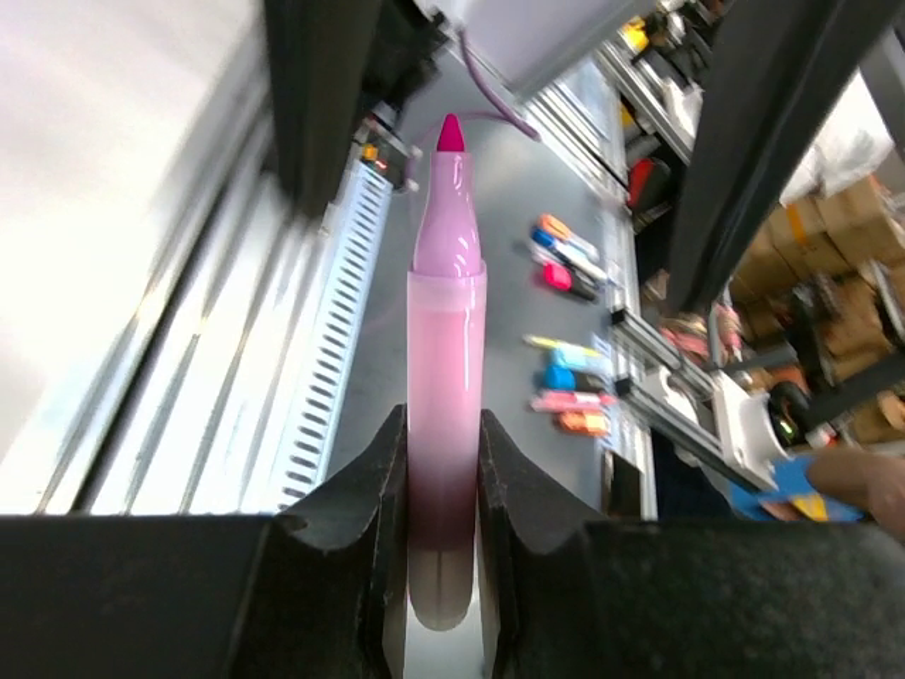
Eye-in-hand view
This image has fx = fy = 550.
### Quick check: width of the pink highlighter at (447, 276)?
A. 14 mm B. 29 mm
A

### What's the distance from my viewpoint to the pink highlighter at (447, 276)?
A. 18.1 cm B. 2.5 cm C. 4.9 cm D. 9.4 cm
D

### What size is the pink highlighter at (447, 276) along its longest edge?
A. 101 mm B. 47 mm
A

